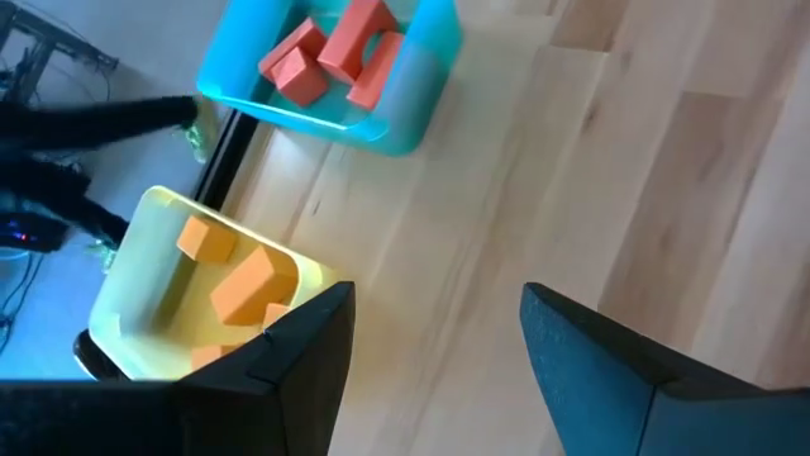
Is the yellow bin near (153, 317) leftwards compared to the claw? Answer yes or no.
yes
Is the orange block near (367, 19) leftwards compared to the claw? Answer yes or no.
yes
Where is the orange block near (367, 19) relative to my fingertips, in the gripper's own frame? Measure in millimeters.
It's 41 mm left, 100 mm up and 240 mm forward in the gripper's frame.
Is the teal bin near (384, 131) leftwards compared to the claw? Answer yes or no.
yes
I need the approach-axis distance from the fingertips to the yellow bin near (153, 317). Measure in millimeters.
208 mm or so.
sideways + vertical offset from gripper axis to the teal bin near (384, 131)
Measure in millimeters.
In the gripper's frame, pointing the fingers straight at the teal bin near (384, 131) calls for a shift of 25 mm left and 28 mm up.
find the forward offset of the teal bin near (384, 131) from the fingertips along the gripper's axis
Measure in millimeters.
Roughly 158 mm ahead of the tips.
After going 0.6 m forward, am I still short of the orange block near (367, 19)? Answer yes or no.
no
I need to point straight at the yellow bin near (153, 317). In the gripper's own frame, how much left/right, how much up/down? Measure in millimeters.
Aligning the claw with the yellow bin near (153, 317) in the gripper frame takes 231 mm left and 134 mm down.
